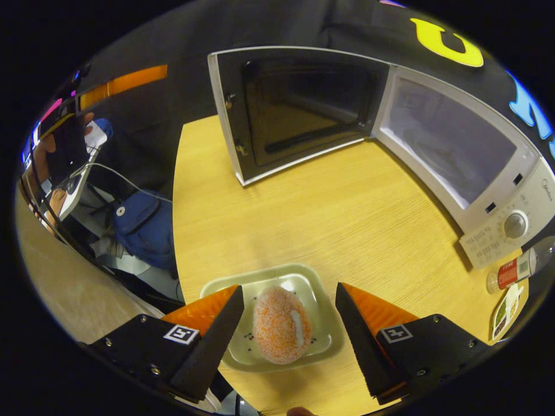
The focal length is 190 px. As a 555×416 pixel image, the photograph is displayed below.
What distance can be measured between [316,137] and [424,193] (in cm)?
25.0

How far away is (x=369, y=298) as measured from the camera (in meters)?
0.108

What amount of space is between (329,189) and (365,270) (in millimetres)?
156

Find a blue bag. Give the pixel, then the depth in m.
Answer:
[145, 227], 0.593 m

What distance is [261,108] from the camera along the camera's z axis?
0.689ft

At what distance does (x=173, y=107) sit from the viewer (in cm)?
76.6

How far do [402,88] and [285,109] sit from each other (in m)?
0.287

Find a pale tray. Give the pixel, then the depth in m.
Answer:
(318, 289), 0.187 m

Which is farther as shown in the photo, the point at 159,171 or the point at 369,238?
the point at 159,171

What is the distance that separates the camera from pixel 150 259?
1.920 feet

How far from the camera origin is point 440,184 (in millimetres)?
253

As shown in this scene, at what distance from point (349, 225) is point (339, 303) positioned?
0.473ft

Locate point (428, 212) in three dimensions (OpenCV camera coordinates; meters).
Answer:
(0.278, 0.009, 0.258)

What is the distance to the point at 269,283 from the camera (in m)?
0.200

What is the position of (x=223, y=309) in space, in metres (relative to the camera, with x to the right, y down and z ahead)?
(-0.037, 0.076, 0.103)

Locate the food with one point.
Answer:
(280,325)

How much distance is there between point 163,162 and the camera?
0.904 m

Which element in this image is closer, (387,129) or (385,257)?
(385,257)

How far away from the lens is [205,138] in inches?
16.45

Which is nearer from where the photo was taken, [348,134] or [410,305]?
[410,305]

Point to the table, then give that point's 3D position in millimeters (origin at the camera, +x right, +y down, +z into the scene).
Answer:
[335,214], at (84, 10, 262)

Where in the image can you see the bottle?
(524, 266)

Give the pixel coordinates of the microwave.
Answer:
(474, 162)
